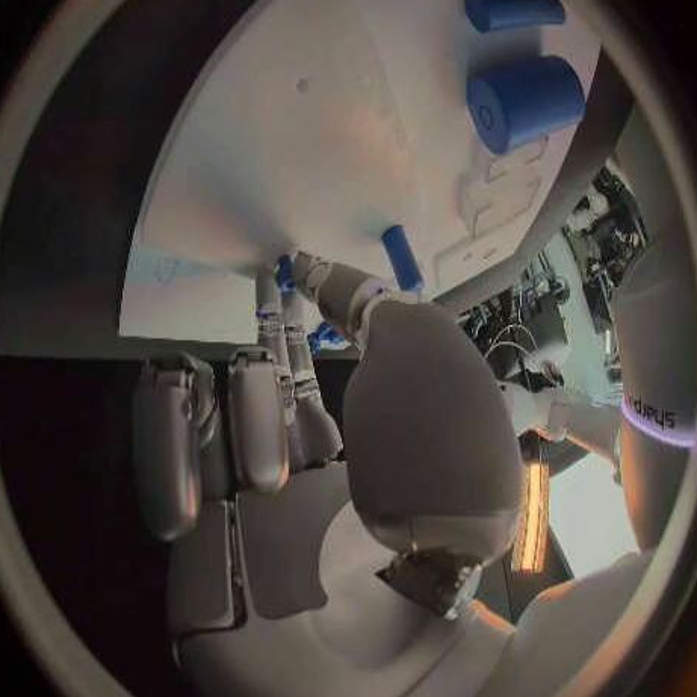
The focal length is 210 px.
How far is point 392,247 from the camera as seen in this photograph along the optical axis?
4.96 inches

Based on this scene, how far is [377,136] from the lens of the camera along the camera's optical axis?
0.245 feet

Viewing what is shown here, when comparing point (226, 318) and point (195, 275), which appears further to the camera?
point (226, 318)

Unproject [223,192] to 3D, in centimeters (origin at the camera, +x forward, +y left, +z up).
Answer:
(7.1, 5.6, 5.6)

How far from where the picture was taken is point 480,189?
0.114 meters

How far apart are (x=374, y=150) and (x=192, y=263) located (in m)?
0.117

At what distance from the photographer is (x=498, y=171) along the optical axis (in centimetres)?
9.6

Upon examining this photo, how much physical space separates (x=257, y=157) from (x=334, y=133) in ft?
0.110

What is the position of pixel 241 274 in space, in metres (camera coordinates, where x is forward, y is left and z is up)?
(0.123, 0.072, 0.040)

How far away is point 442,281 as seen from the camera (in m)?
0.284

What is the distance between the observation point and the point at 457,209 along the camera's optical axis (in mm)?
141

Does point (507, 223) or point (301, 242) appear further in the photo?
point (507, 223)

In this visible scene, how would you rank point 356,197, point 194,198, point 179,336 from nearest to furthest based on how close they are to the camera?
point 194,198, point 356,197, point 179,336

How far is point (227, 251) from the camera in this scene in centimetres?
10.1

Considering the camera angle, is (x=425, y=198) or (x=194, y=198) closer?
(x=194, y=198)

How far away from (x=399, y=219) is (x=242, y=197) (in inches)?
4.11

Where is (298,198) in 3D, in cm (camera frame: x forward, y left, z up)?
(9.2, 2.5, 6.1)

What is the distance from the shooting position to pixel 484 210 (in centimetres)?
12.2

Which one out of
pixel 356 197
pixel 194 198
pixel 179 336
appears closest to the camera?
pixel 194 198

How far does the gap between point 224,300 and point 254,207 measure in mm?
87

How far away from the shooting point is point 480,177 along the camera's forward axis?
10.7 centimetres

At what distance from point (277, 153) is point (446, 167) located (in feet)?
0.327

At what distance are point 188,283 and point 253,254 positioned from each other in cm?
5.4
